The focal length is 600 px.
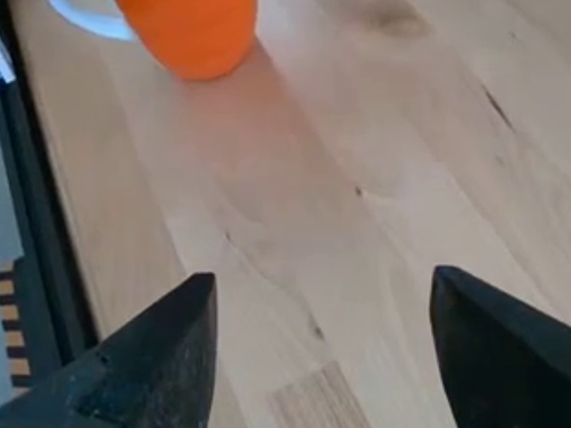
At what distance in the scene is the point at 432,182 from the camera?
29.9 centimetres

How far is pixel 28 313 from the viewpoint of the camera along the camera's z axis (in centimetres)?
29.8

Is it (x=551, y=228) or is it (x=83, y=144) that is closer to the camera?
(x=551, y=228)

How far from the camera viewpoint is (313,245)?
29.3 centimetres

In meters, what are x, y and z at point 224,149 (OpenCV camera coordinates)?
(-0.034, -0.036, 0.331)

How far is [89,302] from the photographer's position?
299 millimetres

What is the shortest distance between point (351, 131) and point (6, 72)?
232mm

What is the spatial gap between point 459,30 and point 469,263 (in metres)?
0.149

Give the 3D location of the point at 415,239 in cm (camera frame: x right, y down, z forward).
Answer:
(6.2, 1.2, 28.5)

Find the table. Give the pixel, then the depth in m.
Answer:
(289,169), 0.317 m

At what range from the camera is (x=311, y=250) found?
29.1 centimetres

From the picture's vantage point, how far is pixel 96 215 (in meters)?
0.323

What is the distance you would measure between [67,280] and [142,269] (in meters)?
0.039

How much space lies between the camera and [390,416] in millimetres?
248

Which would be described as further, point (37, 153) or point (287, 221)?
point (37, 153)

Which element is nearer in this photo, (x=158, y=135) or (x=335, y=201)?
(x=335, y=201)

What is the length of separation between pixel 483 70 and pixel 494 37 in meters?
0.026

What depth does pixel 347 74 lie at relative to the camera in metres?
0.344
